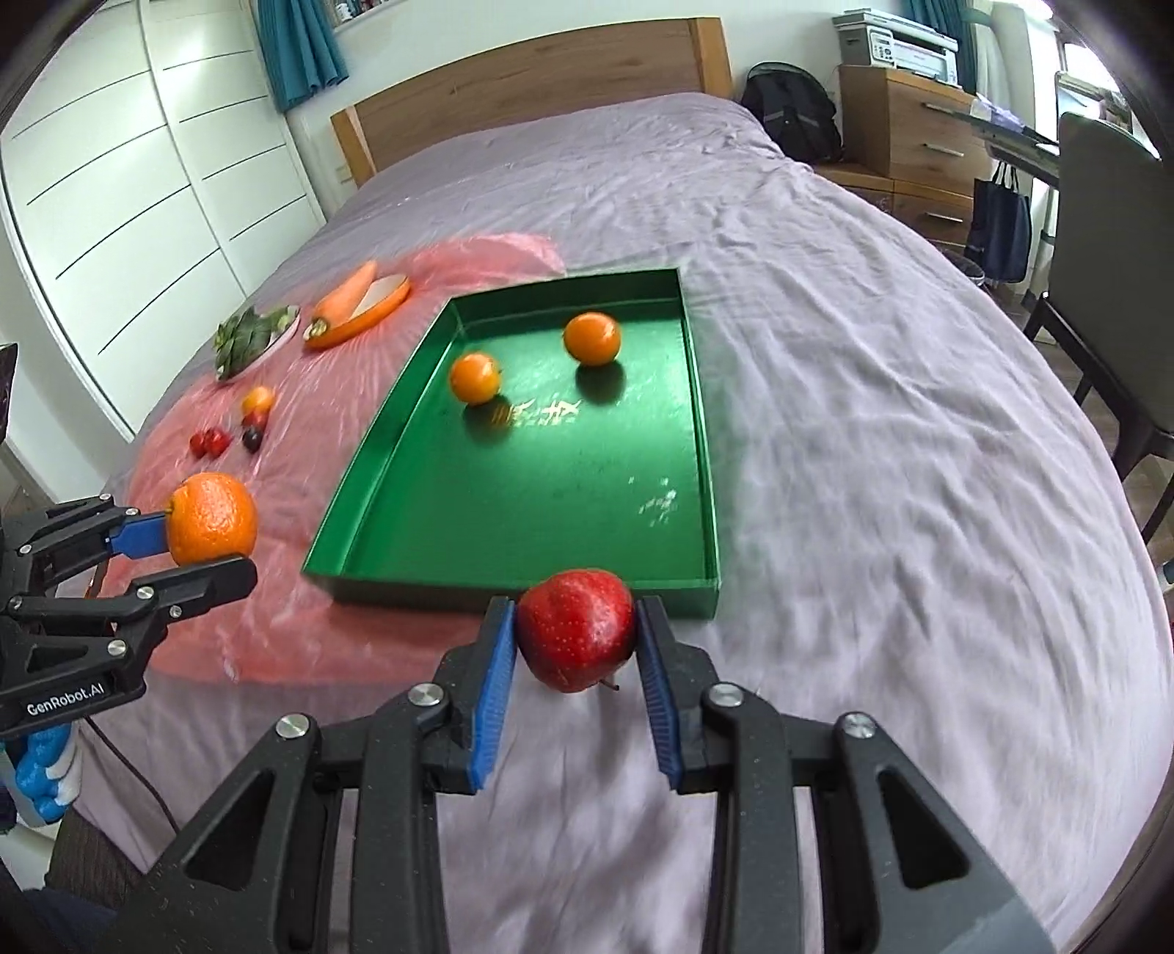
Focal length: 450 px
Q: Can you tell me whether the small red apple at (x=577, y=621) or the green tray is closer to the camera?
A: the small red apple
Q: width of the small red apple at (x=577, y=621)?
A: ~1.3 in
